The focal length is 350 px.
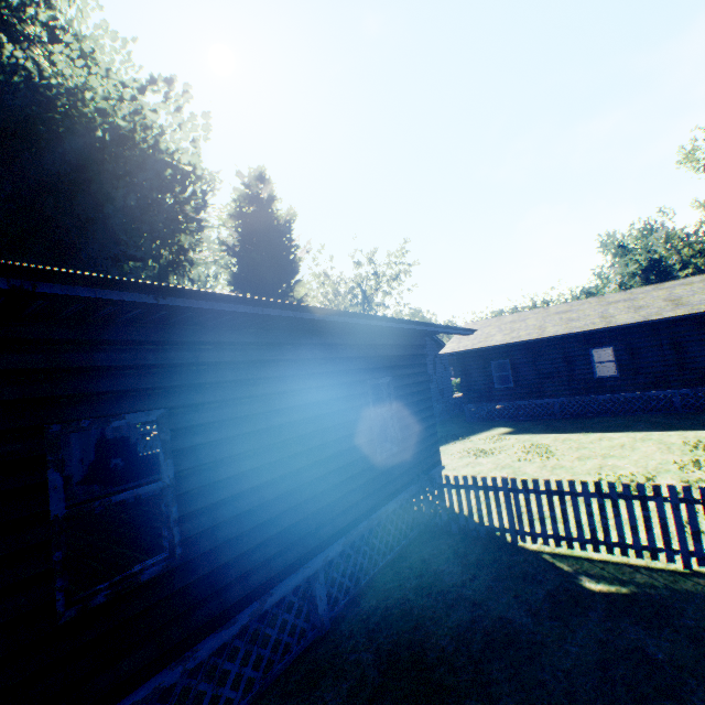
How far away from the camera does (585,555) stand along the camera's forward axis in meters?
6.17

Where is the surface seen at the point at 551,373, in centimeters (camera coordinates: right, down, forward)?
(1103, 119, 1955)

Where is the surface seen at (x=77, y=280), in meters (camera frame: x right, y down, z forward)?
(-1.74, -0.46, 2.23)

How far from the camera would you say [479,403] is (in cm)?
2178

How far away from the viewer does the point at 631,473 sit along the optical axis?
31.7ft

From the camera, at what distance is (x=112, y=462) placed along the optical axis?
39.1 feet

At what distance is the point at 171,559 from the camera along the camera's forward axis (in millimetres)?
3637

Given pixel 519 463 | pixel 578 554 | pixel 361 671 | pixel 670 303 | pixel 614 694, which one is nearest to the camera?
pixel 614 694

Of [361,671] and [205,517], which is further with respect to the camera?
[361,671]

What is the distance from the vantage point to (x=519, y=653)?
432cm

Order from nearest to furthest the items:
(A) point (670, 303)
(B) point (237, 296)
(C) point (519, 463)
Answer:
(B) point (237, 296) < (C) point (519, 463) < (A) point (670, 303)

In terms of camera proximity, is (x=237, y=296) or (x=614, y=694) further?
(x=614, y=694)

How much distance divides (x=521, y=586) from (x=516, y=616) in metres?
0.73

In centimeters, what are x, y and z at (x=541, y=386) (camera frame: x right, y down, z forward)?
(1063, 189, 1983)

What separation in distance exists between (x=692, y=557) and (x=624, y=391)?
47.8ft

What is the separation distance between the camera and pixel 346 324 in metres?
4.85

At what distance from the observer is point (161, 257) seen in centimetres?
1830

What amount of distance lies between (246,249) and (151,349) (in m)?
15.3

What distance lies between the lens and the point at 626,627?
4.50 metres

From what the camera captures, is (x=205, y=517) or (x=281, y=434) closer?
(x=205, y=517)

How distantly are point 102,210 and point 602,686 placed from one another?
70.9 feet

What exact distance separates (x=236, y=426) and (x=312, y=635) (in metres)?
3.26

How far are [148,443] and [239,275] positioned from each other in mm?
18763
